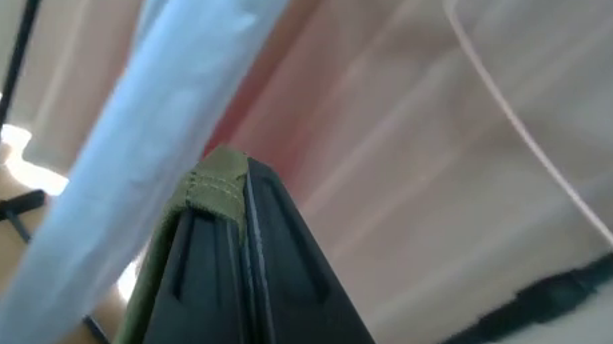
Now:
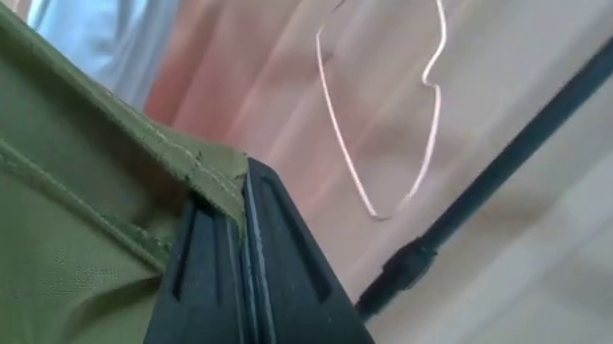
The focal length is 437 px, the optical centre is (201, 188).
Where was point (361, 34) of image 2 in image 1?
[510, 5]
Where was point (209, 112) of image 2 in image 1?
[308, 79]
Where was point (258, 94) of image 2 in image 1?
[369, 64]
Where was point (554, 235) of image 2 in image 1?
out of view
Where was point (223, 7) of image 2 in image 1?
out of view
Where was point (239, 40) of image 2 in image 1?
[357, 1]
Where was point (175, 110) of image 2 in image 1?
[271, 73]
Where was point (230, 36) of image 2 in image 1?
out of view
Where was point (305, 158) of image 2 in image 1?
[411, 141]
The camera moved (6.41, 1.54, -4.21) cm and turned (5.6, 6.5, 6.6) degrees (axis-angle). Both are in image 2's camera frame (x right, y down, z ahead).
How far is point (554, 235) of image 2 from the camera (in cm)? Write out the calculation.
Match in image 1: out of view, so can't triangulate
Estimated depth ≈ 70.1 cm
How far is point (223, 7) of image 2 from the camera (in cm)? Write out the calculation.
Match in image 1: out of view, so can't triangulate
Estimated depth ≈ 72.9 cm
